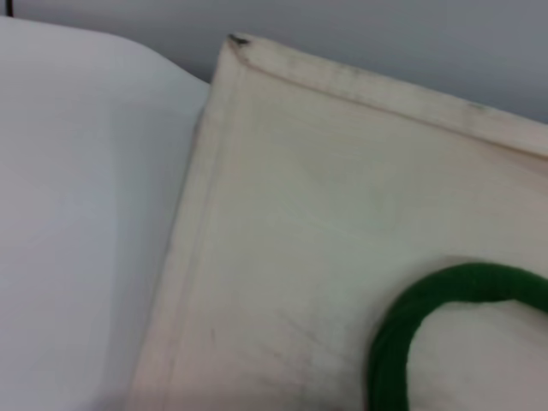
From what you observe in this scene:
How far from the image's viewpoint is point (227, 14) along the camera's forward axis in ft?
1.019

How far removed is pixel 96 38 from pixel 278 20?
0.345 ft

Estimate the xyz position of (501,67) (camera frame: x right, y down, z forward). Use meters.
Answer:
(0.146, -0.088, 0.330)

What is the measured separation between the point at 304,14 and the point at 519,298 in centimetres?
19.4

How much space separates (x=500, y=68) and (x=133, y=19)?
0.230m

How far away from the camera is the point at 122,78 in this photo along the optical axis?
28.9 centimetres

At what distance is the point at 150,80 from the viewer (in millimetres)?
292

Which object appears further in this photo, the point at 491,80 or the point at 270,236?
the point at 491,80

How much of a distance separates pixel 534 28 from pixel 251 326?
0.235 metres

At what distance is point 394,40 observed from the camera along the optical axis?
31.8 centimetres

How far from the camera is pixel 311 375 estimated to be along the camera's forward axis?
23.2cm

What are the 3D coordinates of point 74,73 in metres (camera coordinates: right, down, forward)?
(-0.105, -0.073, 0.286)

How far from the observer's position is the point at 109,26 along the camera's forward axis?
1.071 feet

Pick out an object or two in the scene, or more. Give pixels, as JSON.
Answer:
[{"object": "handle", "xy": [411, 318]}]

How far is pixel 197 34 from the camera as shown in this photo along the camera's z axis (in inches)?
12.81

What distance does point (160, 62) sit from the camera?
30.0 cm
